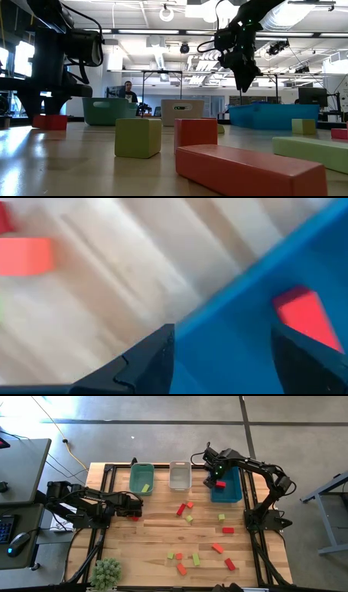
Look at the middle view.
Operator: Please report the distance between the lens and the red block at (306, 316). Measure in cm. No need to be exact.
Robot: 18 cm
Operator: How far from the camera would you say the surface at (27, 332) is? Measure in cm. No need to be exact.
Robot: 26 cm
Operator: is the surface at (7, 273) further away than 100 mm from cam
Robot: yes
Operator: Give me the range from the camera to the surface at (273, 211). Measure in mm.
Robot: 195 mm
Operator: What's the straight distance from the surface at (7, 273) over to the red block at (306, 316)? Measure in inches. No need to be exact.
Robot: 9 in
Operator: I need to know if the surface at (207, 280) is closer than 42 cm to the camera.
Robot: yes
